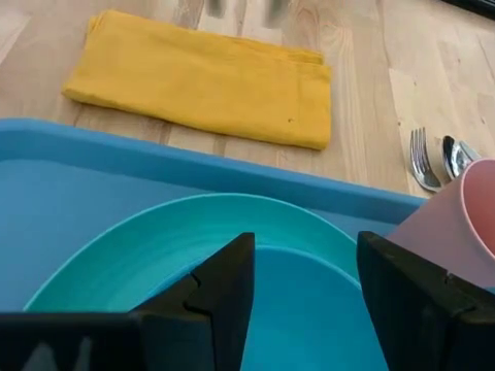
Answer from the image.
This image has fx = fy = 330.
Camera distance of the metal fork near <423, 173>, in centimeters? Maybe 34.7 cm.
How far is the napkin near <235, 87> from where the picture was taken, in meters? Looks like 0.320 m.
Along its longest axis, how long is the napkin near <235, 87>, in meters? It comes to about 0.229 m.
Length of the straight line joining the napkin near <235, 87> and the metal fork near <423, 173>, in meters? ~0.211 m
